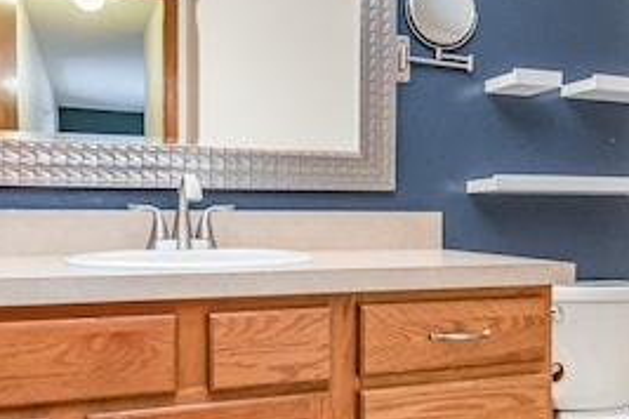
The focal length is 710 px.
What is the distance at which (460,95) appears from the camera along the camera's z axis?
1.97m

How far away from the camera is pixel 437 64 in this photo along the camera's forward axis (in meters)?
1.93

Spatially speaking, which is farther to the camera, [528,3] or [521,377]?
[528,3]

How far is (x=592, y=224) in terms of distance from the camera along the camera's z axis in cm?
213

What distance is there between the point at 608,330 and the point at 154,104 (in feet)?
4.30

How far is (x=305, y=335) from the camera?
1.24 metres

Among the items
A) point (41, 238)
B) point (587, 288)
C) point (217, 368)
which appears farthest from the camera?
point (587, 288)

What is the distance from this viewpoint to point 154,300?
1141 millimetres

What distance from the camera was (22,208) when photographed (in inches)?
62.7

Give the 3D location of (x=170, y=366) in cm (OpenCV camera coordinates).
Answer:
(-23, 26, 116)

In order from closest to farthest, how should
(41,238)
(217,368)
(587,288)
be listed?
(217,368)
(41,238)
(587,288)

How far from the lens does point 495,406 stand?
1372mm

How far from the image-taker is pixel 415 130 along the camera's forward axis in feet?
6.31

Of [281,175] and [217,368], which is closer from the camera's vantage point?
[217,368]

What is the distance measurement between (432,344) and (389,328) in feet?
0.31

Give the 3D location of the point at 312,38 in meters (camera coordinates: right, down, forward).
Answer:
(0.00, -0.44, 1.82)

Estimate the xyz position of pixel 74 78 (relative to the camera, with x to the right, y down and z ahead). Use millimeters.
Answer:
(-552, -302, 1643)

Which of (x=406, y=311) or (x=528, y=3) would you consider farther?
(x=528, y=3)

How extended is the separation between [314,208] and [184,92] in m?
0.43

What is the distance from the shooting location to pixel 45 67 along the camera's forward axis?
162 cm

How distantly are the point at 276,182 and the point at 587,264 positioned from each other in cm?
101

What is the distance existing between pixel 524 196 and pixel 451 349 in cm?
86

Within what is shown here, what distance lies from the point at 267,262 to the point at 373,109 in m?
0.63
